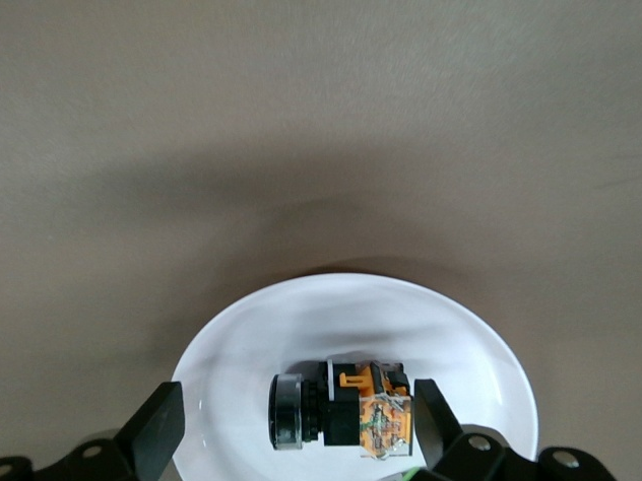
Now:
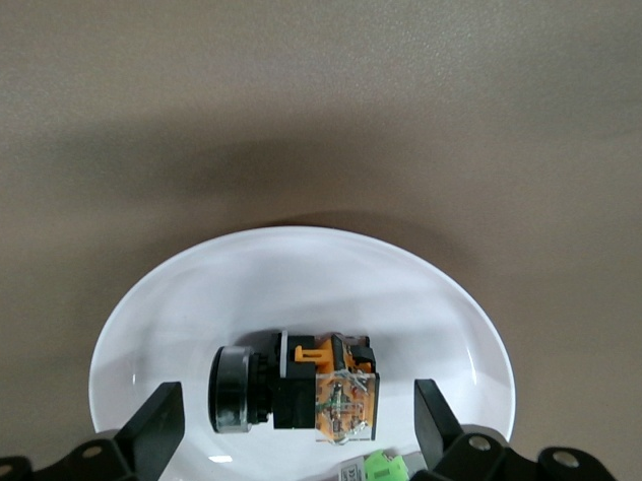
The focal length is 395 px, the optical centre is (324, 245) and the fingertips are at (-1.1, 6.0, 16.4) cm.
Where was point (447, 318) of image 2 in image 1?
[471, 345]
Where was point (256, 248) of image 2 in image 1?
[302, 290]
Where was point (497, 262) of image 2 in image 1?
[513, 295]
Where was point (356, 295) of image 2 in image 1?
[390, 327]
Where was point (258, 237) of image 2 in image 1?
[303, 282]
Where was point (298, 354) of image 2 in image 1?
[342, 380]
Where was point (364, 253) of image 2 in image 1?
[396, 292]
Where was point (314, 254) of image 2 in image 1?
[352, 293]
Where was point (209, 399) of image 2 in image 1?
[269, 420]
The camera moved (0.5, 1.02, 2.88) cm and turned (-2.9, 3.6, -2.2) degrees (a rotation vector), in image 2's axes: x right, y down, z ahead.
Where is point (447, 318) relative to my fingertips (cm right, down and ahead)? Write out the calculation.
In image 1: (471, 345)
Lens distortion: small
Corrected for the turn = (471, 345) rotated by (2.9, -3.6, 2.2) degrees = (438, 327)
Parallax in x = 438 − 447 = -9 px, too small to triangulate
Depth ≈ 16.6 cm
Right of the camera = (x − centre x) × depth ÷ focal length = (447 − 324) × 16.6 ÷ 395 = 5.2 cm
Down from the camera = (y − centre y) × depth ÷ focal length = (318 − 245) × 16.6 ÷ 395 = 3.1 cm
Offset = (right, down, depth) − fingertips = (5.2, 3.1, 16.6) − (-1.1, 6.0, 16.4) = (6.3, -2.9, 0.2) cm
Would the fingertips close on that exact spot? no
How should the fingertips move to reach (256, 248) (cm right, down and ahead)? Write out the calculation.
In image 1: (302, 290)
Lens distortion: small
Corrected for the turn = (302, 290) rotated by (2.9, -3.6, 2.2) degrees = (276, 269)
Parallax in y = 269 − 248 = 21 px
Pixels from centre = 269 − 245 = 24 px
Depth = (focal length × move down − pixels from centre × move ahead) ÷ parallax = (395 × 1.02 − 24 × 2.88) ÷ 21 = (402.9 − 69.12) ÷ 21 = 333.78 ÷ 21 = 15.9 cm
Right of the camera = (x − centre x) × depth ÷ focal length = (256 − 324) × 15.9 ÷ 395 = -2.7 cm
Down from the camera = (y − centre y) × depth ÷ focal length = (248 − 245) × 15.9 ÷ 395 = 0.1 cm
Offset = (right, down, depth) − fingertips = (-2.7, 0.1, 15.9) − (-1.1, 6.0, 16.4) = (-1.6, -5.9, -0.5) cm
Would the fingertips close on that exact spot? no
